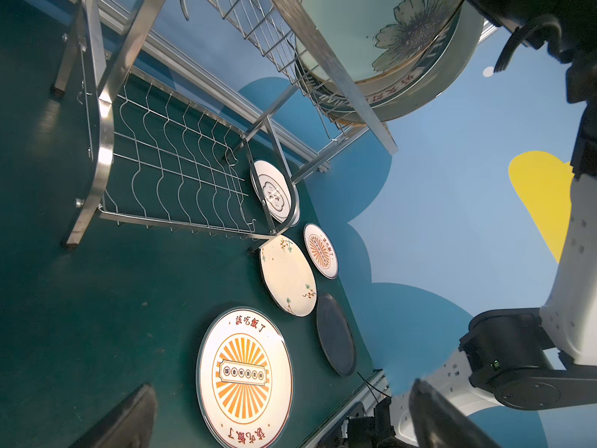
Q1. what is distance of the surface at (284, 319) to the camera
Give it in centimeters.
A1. That's 50.8 cm.

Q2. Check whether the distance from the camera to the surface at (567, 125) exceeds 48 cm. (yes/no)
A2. yes

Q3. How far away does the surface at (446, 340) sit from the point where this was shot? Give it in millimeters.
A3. About 705 mm from the camera.

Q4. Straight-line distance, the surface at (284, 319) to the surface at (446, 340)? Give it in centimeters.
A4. The distance is about 49.6 cm.

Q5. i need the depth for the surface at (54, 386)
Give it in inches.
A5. About 8.4 in.

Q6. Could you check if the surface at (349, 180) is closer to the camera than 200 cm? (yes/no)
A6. yes

